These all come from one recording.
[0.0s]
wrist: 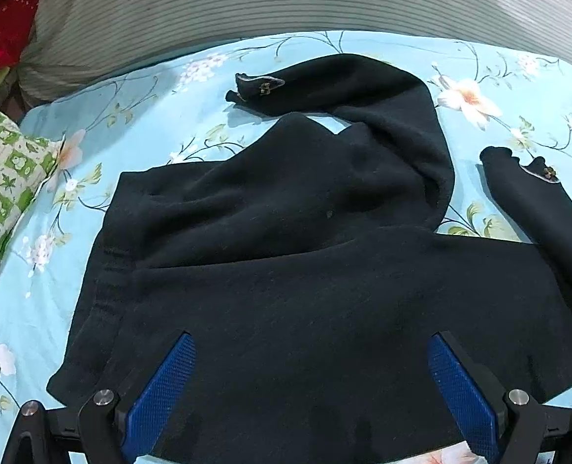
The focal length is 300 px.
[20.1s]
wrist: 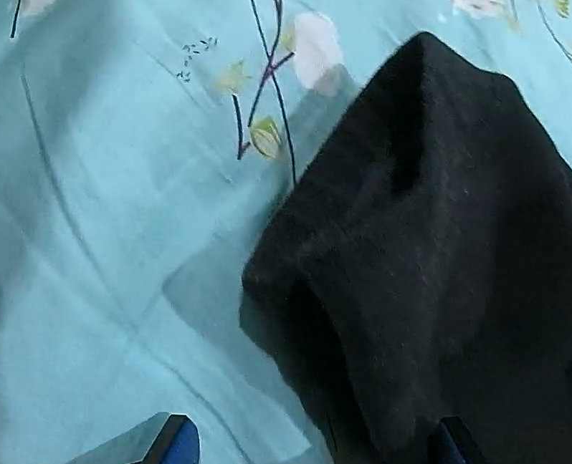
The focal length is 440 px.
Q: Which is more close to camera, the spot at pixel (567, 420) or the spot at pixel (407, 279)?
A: The spot at pixel (407, 279).
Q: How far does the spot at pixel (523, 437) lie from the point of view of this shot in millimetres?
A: 147 mm.
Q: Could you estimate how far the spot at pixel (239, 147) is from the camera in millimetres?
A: 152 mm.
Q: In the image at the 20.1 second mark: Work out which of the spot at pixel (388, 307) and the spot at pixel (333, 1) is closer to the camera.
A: The spot at pixel (388, 307).
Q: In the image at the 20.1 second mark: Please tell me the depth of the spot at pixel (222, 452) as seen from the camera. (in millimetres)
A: 125 mm.
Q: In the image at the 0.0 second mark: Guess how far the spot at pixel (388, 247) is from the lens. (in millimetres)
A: 219 mm.
